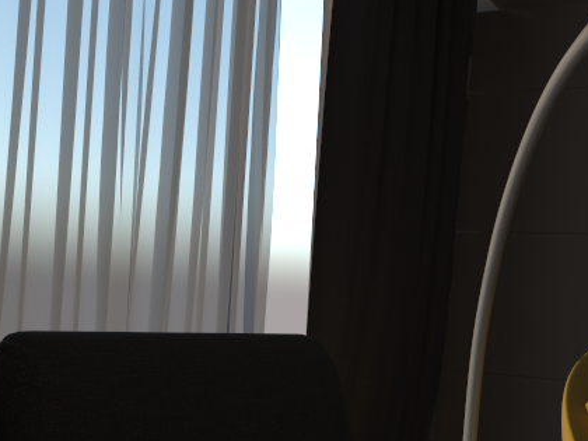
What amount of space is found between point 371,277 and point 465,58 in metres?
1.40

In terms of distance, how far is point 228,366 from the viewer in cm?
76

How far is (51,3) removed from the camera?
345cm

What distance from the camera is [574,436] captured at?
352 centimetres

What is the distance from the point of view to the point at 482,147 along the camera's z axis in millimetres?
6129

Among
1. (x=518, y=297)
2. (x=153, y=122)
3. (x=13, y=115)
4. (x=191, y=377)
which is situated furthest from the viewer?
(x=518, y=297)

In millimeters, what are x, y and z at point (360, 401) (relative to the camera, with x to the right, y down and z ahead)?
(276, 748, 5063)

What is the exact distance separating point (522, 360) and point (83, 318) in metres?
2.86

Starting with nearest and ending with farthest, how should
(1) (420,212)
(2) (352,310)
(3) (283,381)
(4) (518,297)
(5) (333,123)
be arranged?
1. (3) (283,381)
2. (5) (333,123)
3. (2) (352,310)
4. (1) (420,212)
5. (4) (518,297)

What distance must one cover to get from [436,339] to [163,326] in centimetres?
218

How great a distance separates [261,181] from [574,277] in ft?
6.10

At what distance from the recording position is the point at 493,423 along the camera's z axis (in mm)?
5945

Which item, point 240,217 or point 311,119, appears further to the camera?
point 311,119

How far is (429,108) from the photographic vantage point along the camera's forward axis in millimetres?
5437

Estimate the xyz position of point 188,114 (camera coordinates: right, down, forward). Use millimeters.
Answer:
(-357, -360, 4232)

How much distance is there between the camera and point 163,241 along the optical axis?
3.98 m

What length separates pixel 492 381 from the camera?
5972 mm

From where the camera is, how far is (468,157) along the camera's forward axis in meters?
6.17

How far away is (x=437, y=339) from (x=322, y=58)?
6.46 ft

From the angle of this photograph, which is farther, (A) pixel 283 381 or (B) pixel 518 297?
(B) pixel 518 297

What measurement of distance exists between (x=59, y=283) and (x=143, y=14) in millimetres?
945

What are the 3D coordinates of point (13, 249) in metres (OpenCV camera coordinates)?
(-0.74, 0.08, 3.29)

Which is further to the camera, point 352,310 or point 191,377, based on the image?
point 352,310
